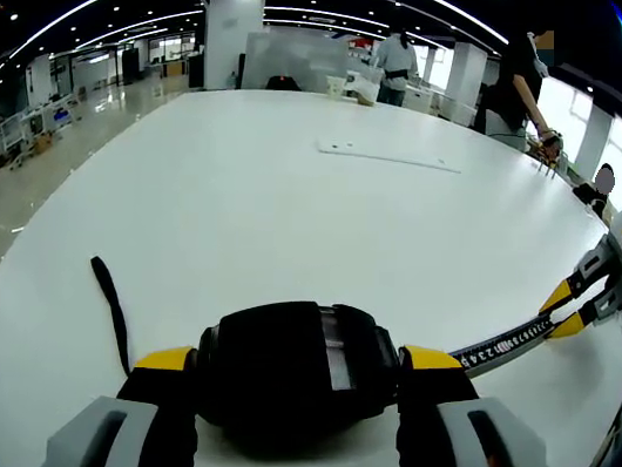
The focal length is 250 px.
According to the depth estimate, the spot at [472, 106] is 452.0 cm from the camera.
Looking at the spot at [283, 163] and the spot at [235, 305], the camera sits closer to the spot at [235, 305].
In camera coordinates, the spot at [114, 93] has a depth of 323.8 cm.
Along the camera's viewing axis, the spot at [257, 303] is 17.9 cm out.
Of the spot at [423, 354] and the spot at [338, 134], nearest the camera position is the spot at [423, 354].
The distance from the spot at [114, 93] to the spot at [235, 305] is 577.2 cm.
